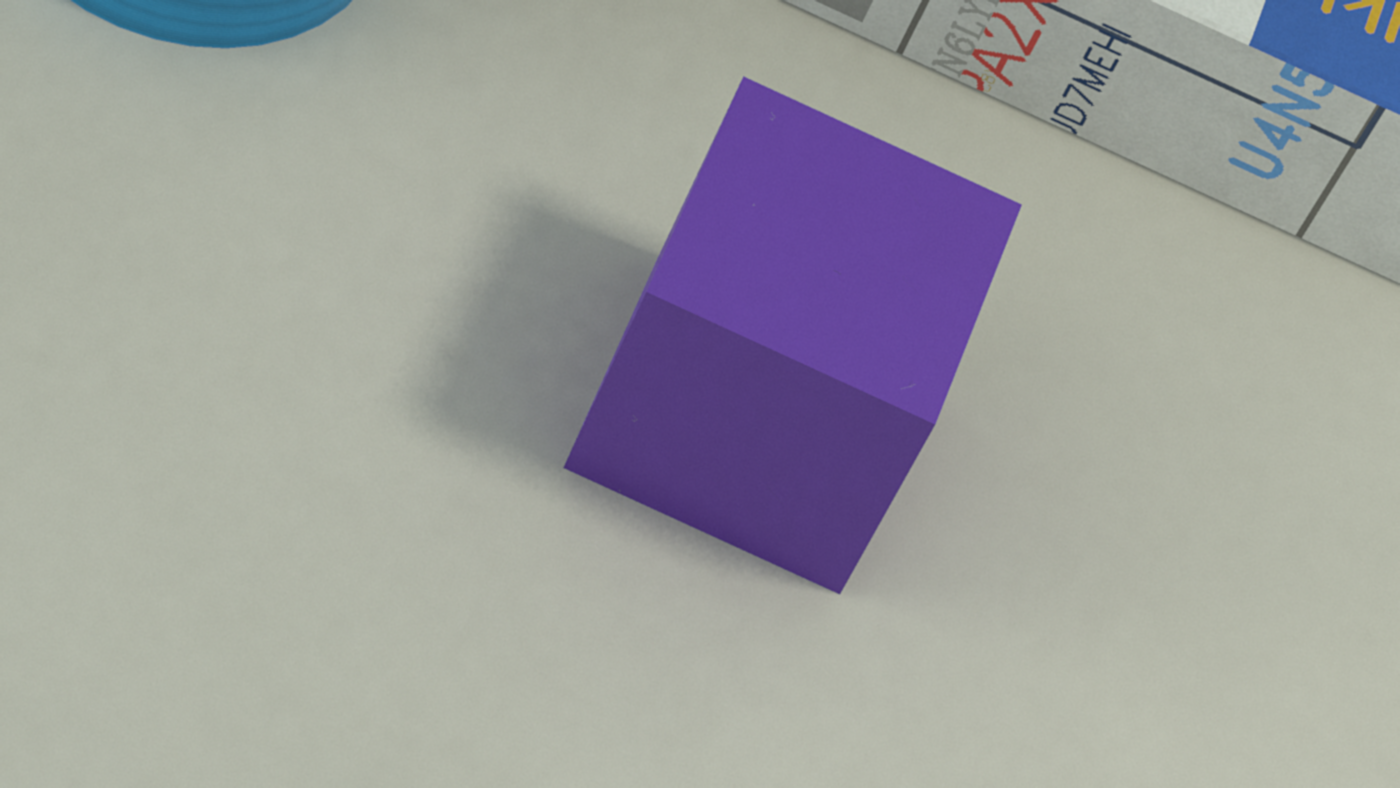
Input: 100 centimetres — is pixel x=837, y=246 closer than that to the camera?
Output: Yes.
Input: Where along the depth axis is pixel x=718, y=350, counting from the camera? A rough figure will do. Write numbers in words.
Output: Eighty-four centimetres.
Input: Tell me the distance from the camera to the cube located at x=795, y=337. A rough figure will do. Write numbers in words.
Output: Eighty-four centimetres.
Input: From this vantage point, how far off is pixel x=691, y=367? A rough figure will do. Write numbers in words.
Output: Eighty-four centimetres.
